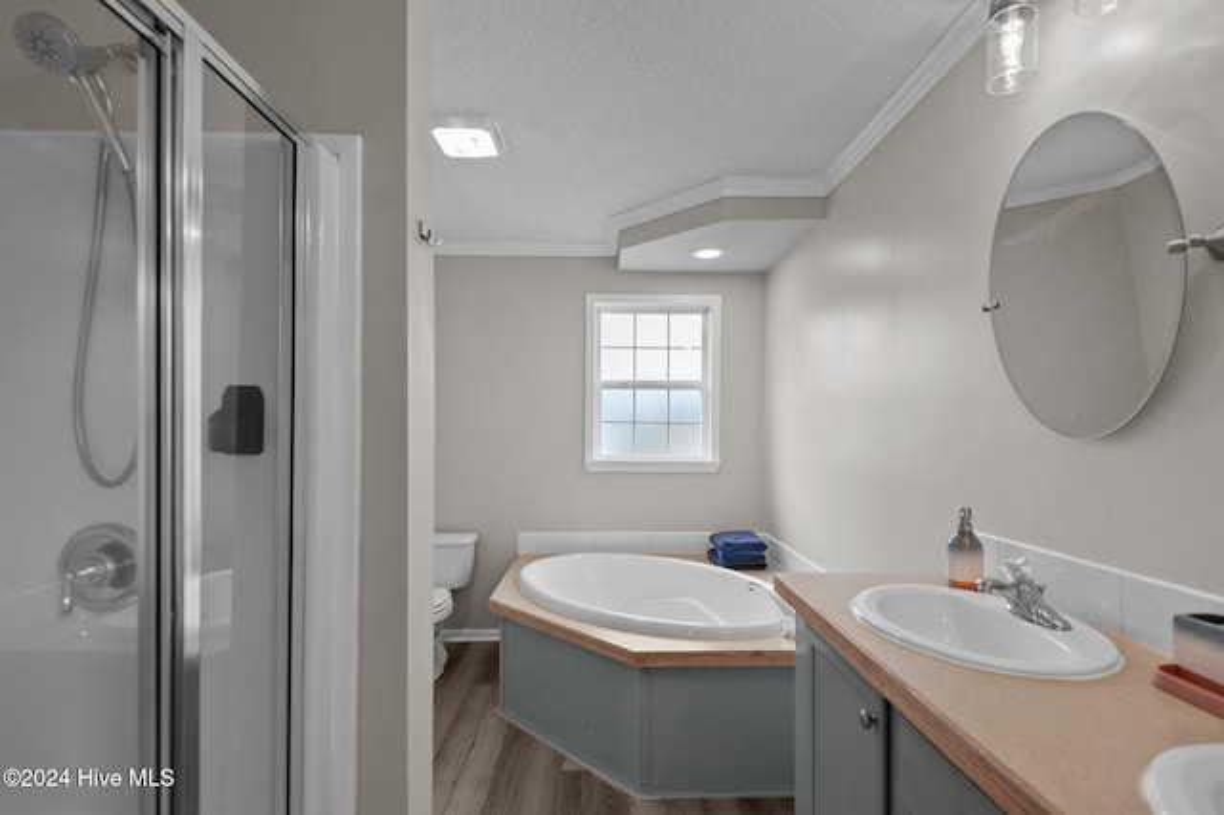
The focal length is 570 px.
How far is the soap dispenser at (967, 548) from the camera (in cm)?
143.5
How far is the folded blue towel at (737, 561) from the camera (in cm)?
325.8
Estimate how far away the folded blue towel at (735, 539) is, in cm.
329.3
